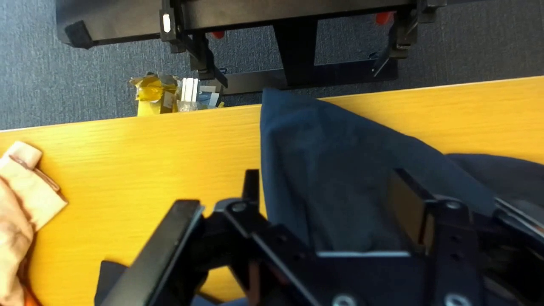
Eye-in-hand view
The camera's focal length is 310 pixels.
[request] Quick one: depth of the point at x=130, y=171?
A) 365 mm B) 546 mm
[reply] A
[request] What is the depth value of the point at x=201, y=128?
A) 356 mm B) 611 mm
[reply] A
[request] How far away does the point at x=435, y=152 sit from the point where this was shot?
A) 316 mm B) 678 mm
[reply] A
